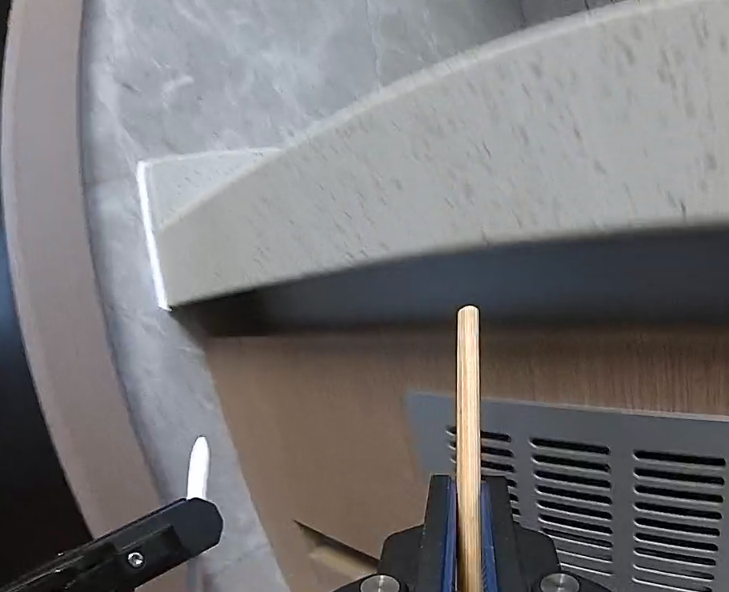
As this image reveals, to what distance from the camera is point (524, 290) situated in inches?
5.75

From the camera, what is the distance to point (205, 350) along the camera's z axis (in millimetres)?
341

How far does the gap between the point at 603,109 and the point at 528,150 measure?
2.2 cm

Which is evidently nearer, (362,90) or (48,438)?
(48,438)

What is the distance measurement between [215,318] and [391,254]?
0.215 meters

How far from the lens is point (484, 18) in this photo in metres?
0.600

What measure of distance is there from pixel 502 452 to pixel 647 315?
2.93 inches

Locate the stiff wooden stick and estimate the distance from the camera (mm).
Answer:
(468, 426), 121 mm

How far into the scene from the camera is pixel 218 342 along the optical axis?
32.8 cm

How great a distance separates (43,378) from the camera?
0.262 meters

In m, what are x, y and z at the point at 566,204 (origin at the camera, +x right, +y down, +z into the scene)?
(0.045, -0.022, 0.105)

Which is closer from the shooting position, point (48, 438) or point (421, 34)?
point (48, 438)

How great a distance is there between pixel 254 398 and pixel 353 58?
1.095 ft

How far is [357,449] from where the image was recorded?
0.758ft

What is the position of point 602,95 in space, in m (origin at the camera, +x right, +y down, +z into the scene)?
(0.049, -0.046, 0.093)

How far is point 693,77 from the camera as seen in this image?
3.02 inches

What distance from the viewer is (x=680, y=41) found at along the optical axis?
77mm

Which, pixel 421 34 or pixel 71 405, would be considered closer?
pixel 71 405
